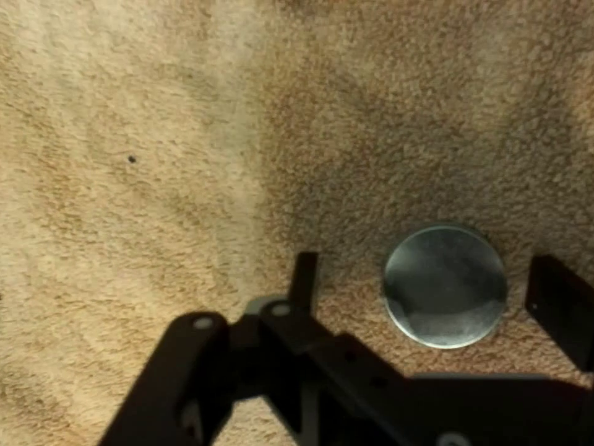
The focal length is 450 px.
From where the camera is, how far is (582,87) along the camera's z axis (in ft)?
0.477

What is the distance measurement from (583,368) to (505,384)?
51 mm

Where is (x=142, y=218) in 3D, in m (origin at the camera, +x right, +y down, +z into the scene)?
(-0.062, -0.002, 0.190)

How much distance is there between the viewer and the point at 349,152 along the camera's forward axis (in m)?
0.166

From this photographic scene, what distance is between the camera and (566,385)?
89 millimetres

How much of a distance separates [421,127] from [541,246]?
59mm

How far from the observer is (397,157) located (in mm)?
162

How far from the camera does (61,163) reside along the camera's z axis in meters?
0.199

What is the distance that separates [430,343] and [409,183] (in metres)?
0.057

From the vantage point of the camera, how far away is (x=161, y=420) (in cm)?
8.4

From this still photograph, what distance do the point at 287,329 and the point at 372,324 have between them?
0.065m

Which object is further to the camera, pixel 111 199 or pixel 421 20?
pixel 111 199

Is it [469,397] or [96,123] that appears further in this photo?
[96,123]

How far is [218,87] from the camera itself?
7.06 inches

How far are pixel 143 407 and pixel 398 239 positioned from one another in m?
0.102

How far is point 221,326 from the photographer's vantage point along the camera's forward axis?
112mm

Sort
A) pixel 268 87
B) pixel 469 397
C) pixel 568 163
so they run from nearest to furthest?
pixel 469 397 < pixel 568 163 < pixel 268 87

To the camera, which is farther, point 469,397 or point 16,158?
point 16,158

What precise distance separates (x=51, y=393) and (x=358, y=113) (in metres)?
0.175

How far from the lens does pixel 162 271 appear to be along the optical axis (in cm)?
18.9

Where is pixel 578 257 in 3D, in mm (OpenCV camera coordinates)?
(96, 12, 147)

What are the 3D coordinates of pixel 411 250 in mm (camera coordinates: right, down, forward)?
(40, 10, 154)

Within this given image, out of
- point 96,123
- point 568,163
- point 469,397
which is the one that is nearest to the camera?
point 469,397
